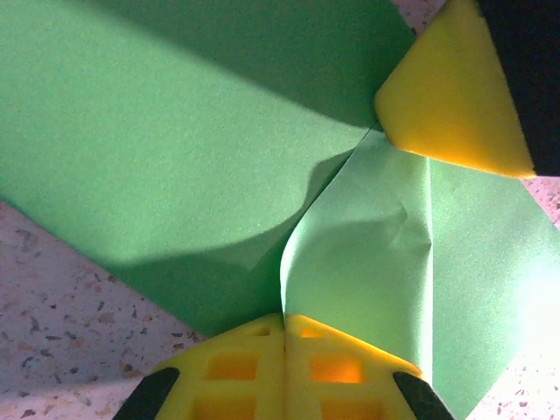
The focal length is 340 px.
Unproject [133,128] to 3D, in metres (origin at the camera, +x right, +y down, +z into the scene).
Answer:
(-0.033, -0.018, 0.077)

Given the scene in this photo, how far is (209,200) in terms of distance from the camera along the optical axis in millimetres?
83

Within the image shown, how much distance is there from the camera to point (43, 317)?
3.03 inches

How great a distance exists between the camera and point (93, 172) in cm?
7.5

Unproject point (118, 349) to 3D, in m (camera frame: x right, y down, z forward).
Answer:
(-0.040, 0.034, 0.083)

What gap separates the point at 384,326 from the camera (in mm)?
101

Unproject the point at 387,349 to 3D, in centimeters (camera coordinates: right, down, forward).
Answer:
(3.3, 4.3, 10.3)

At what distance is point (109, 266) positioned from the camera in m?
0.079

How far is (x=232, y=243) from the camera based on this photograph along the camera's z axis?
0.086 m

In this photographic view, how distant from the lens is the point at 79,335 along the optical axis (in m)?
0.080

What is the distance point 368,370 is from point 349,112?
62 millimetres

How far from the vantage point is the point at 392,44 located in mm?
91

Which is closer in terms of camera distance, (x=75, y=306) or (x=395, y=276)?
(x=75, y=306)

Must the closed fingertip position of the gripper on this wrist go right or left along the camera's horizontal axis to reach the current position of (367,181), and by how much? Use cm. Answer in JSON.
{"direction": "right", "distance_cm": 2.3}

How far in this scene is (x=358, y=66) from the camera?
0.293 ft

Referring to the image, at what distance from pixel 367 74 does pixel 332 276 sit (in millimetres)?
55

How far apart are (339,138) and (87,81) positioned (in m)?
0.061

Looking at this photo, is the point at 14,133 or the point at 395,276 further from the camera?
the point at 395,276

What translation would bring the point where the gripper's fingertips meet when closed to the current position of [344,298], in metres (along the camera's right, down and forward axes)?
(0.017, -0.009, 0.003)

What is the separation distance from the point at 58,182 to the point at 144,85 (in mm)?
29

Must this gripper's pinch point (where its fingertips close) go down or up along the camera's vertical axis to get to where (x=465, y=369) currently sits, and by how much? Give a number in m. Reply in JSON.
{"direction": "down", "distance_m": 0.021}

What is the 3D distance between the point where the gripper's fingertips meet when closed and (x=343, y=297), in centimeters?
1.9

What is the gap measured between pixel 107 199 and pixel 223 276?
0.109 feet

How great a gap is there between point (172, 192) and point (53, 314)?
0.127 ft
